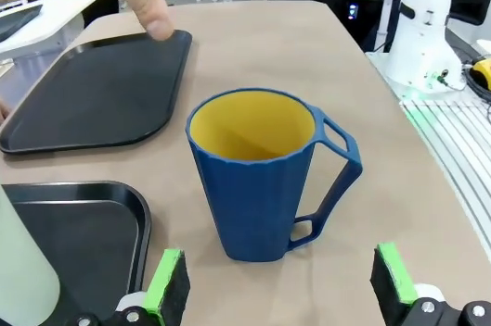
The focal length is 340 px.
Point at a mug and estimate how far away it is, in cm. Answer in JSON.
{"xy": [257, 185], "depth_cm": 18.1}
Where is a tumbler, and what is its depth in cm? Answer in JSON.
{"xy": [11, 258], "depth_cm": 15.8}
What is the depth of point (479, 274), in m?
0.244
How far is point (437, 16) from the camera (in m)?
0.625
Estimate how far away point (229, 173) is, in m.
0.175
